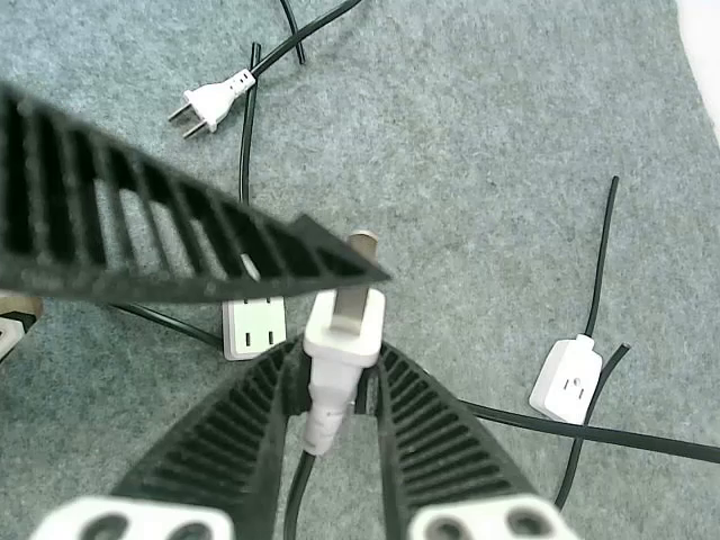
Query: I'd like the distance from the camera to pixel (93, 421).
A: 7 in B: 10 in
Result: B
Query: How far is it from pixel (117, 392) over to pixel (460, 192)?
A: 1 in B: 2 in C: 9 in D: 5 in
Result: C
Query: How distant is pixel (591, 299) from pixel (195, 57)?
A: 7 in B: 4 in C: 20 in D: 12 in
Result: D
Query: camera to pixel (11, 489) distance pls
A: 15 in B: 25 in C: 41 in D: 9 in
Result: D
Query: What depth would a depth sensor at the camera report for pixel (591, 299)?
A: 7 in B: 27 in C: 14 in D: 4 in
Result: C
